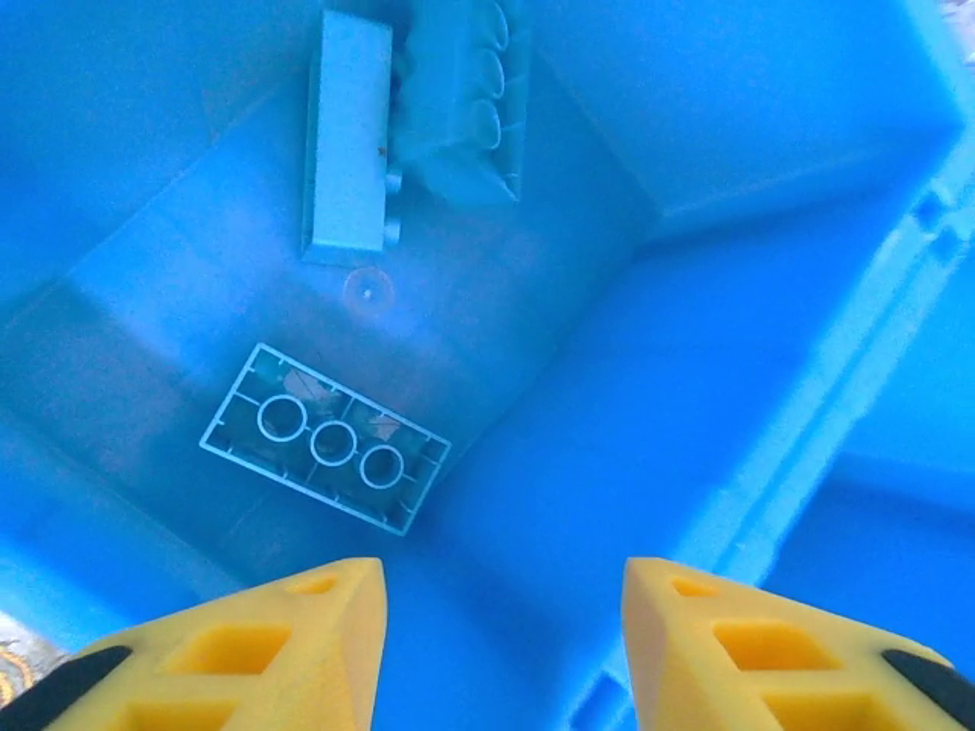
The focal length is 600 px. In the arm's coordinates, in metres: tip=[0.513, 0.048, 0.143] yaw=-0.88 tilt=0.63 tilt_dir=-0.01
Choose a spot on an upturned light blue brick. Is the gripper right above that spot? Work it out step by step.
Upturned light blue brick: at (325, 439)
Where the gripper would land: (359, 484)
Offset right in the picture ≈ -0.011 m
Offset up in the picture ≈ 0.015 m
Picture right, in the arm's axes = (cos(yaw), sin(yaw)) = (cos(-0.88), sin(-0.88)) = (0.637, -0.771)
Picture up, in the arm's axes = (-sin(yaw), cos(yaw)) = (0.771, 0.637)
Move = offset right * picture right + offset up * picture up = -0.011 * (0.637, -0.771) + 0.015 * (0.771, 0.637) = (0.005, 0.018) m
Target = tip + move = (0.513, 0.048) + (0.005, 0.018) = (0.518, 0.066) m
Distance to move = sqrt(0.005^2 + 0.018^2) = 0.019 m
Lined up (within 0.02 m)? 0.019 < 0.02, so yes
